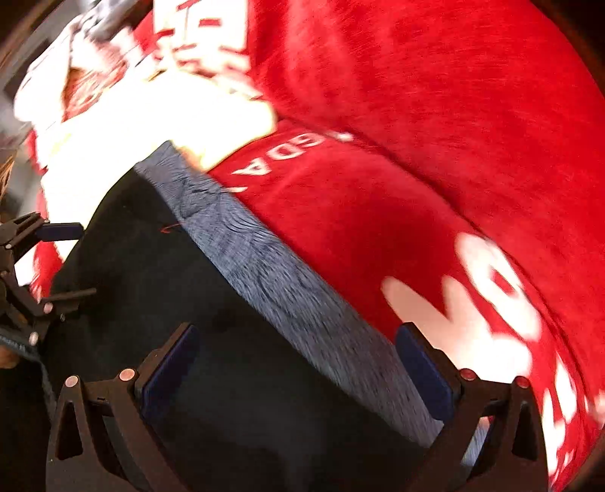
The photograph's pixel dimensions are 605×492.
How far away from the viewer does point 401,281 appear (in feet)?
0.407

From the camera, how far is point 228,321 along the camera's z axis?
0.116m

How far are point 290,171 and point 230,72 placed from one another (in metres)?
0.288

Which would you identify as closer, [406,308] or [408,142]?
[406,308]

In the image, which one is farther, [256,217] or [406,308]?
[256,217]

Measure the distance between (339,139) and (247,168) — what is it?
89 mm

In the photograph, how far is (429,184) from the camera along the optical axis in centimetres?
16.7

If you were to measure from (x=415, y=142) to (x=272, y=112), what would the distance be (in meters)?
0.168

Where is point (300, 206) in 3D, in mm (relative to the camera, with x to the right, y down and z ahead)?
(2, -34, 153)

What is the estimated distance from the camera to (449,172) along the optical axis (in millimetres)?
155

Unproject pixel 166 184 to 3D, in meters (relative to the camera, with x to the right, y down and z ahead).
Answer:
(-0.111, -0.062, 0.169)

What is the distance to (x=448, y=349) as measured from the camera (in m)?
0.101

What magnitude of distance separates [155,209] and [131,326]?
0.092 metres

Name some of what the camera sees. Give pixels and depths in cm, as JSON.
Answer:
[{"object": "pants", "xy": [159, 271], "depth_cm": 13.0}, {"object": "waistband", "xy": [288, 287], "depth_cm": 12.3}]

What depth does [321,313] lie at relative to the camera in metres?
0.117

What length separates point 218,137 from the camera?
0.213 meters

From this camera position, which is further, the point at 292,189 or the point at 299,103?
the point at 299,103

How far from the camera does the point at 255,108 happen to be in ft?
0.775
